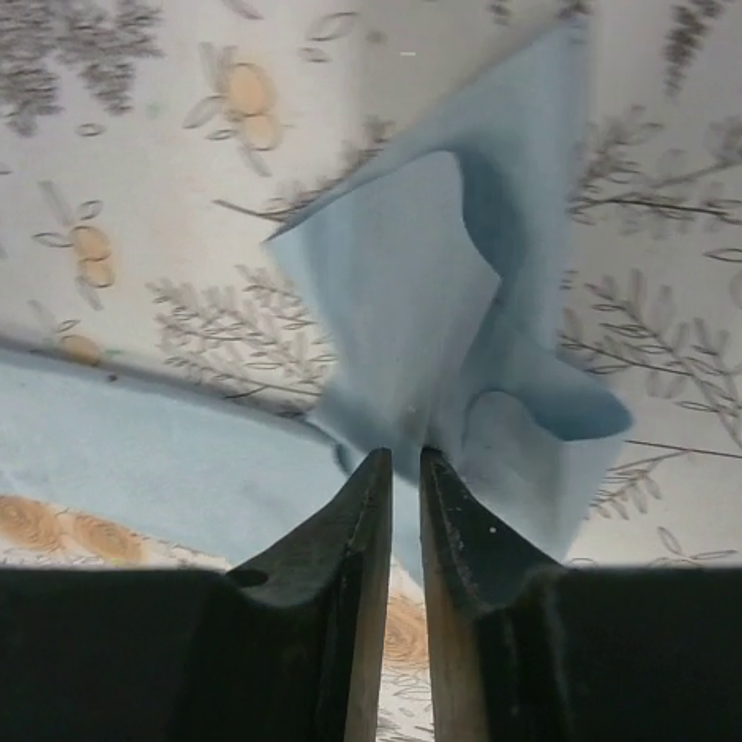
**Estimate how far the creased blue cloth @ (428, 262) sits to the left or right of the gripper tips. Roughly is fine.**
right 6 mm

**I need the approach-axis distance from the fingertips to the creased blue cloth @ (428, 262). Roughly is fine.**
20 mm

